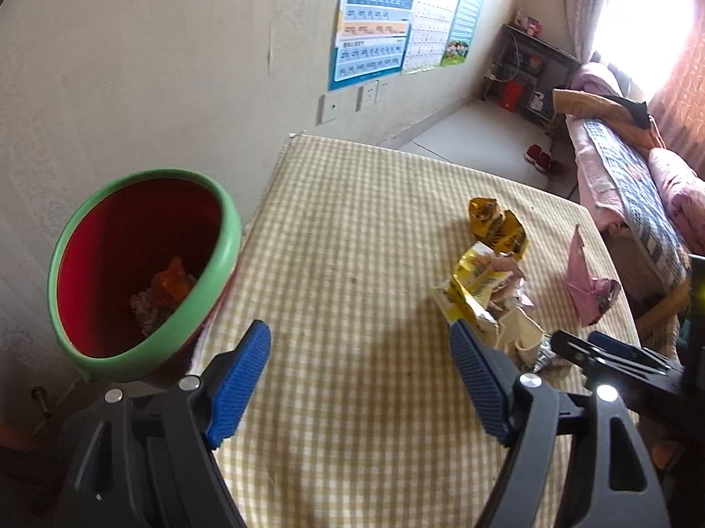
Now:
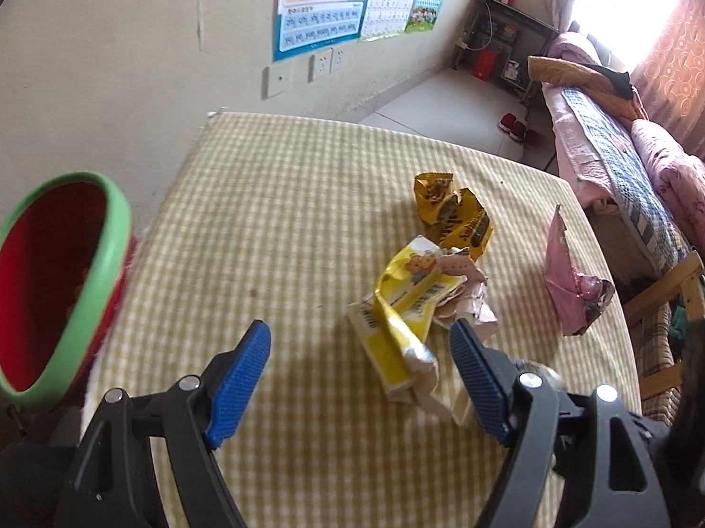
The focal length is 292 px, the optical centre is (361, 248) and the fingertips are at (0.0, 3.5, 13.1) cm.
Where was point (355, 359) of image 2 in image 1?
[433, 332]
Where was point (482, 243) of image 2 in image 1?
[521, 250]
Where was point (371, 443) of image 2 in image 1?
[447, 395]
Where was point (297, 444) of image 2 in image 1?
[390, 396]
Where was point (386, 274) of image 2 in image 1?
[460, 266]
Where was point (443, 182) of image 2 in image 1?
[490, 205]
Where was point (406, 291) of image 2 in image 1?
[469, 281]
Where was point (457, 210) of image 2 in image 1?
[501, 227]
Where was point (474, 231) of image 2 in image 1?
[515, 241]
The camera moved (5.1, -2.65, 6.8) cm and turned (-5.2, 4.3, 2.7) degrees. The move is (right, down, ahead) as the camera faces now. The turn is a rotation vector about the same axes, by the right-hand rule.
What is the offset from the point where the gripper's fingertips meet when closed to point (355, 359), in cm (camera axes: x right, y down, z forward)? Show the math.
In image 1: (433, 332)
Lens distortion: small
Corrected for the turn = (433, 332) rotated by (5.2, -4.3, -2.7) degrees = (412, 300)
Shift in y = 300 - 359 = -59 px
Pixels from centre = 300 - 248 = 52 px
Depth = (focal length * move down - pixels from centre * move ahead) / shift = (292 * (-2.65) - 52 * 6.8) / (-59) = (-773.8 - 353.6) / (-59) = -1127.4 / (-59) = 19.1 cm
Right of the camera: about -0.4 cm
Down from the camera: about 7.7 cm
Offset = (right, down, depth) - fingertips = (-0.4, 7.7, 19.1) - (0.0, 3.5, 13.1) = (-0.4, 4.2, 6.0) cm
If I closed now, would that point be between the fingertips? no
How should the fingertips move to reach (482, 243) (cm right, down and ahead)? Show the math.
In image 1: (521, 250)
Lens distortion: large, but it mostly cancels out here
Corrected for the turn = (521, 250) rotated by (5.2, -4.3, -2.7) degrees = (494, 217)
Shift in y = 217 - 243 = -26 px
Pixels from centre = 217 - 248 = -31 px
Depth = (focal length * move down - pixels from centre * move ahead) / shift = (292 * (-2.65) - (-31) * 6.8) / (-26) = (-773.8 - (-210.8)) / (-26) = -563 / (-26) = 21.7 cm
Right of the camera: about 9.6 cm
Down from the camera: about -0.4 cm
Offset = (right, down, depth) - fingertips = (9.6, -0.4, 21.7) - (0.0, 3.5, 13.1) = (9.6, -3.9, 8.6) cm
If I closed now, would that point be between the fingertips? no
